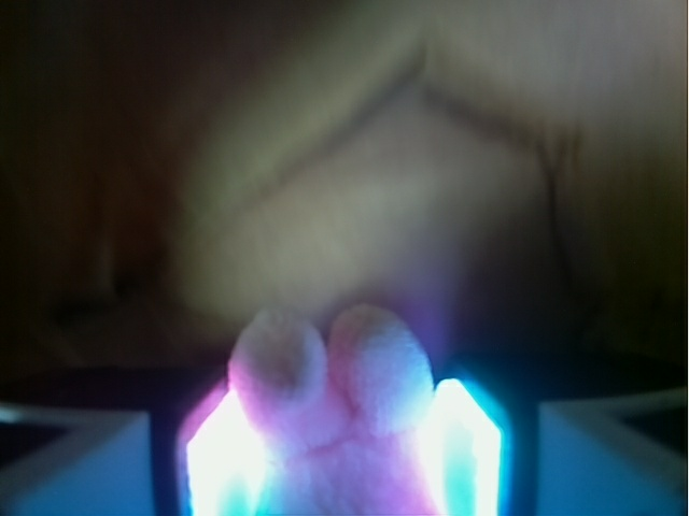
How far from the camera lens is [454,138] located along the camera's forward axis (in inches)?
3.18

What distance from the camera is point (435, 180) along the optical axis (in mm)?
83

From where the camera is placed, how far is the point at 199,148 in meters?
0.085

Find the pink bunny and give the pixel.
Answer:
[328,413]

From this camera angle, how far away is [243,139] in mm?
84

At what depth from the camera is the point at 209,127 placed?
0.084 metres

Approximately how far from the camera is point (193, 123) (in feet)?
0.276
